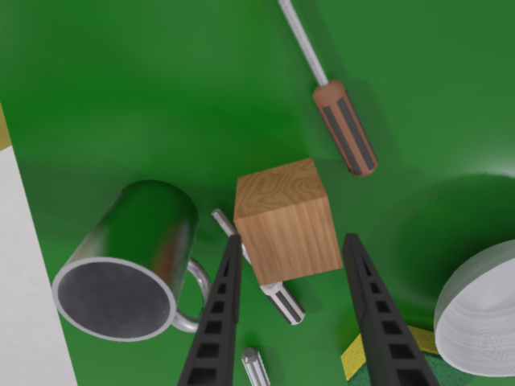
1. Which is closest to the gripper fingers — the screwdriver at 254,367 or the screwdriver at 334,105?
screwdriver at 334,105
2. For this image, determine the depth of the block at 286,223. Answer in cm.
18.5
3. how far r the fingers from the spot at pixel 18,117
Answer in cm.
20.1
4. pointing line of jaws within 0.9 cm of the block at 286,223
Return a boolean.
False
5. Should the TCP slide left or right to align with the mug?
left
